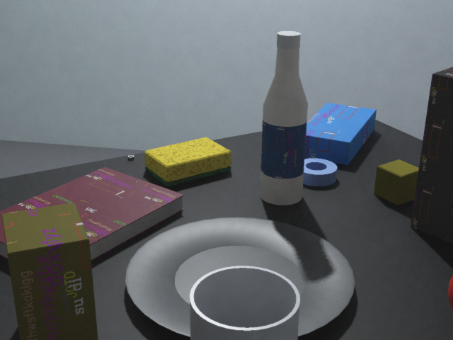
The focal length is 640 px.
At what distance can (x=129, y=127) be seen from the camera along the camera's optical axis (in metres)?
3.45

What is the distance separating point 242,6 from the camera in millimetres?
3096

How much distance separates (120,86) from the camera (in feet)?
11.05

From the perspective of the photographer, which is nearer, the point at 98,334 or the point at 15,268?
the point at 15,268

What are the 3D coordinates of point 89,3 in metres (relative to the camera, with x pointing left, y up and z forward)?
(0.693, 0.840, 3.219)

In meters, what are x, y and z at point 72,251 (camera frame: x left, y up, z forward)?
(0.130, -0.069, 0.538)

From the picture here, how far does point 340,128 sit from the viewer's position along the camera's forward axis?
3.454ft

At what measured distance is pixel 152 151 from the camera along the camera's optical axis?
3.184ft

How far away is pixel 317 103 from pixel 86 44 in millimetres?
1232

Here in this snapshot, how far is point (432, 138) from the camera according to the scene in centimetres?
76.6

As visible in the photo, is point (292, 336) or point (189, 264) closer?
point (292, 336)

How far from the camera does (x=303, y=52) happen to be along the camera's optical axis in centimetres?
313.5

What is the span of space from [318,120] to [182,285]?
49.6cm

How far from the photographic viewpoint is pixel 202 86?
329.1 centimetres

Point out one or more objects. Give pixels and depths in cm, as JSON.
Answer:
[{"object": "box", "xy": [338, 132], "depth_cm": 103.4}]

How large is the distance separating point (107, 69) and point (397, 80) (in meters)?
1.48

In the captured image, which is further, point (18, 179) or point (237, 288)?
point (18, 179)

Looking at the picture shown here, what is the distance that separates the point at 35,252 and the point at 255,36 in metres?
2.73
